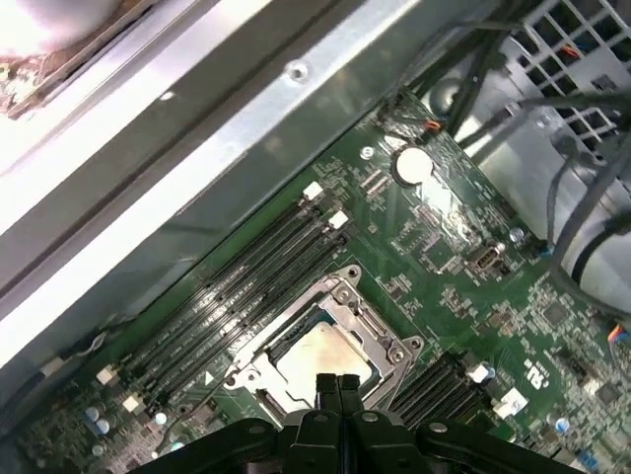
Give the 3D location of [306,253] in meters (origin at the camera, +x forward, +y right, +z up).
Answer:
(0.223, -0.004, -0.007)

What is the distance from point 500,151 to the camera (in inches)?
9.59

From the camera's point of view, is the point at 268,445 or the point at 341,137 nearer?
the point at 268,445

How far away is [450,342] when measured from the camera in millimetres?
229

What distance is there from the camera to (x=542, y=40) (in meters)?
0.209

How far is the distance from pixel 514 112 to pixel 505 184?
44 millimetres

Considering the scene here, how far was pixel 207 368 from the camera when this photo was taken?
0.733 feet

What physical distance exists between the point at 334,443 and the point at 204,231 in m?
0.107

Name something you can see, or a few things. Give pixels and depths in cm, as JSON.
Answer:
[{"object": "cpu cover", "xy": [367, 318], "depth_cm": 22.1}]

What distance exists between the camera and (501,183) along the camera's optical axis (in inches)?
9.56

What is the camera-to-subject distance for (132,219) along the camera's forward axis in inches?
2.97

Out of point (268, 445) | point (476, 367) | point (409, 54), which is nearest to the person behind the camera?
point (268, 445)

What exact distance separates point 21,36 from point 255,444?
0.835 ft

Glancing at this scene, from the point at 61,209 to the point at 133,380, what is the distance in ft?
0.545

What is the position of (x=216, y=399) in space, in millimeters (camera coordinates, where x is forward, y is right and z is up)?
(224, -56, -91)

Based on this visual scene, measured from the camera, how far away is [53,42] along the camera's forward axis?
228mm

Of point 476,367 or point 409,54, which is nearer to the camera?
point 409,54

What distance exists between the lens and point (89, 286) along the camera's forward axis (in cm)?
7.6
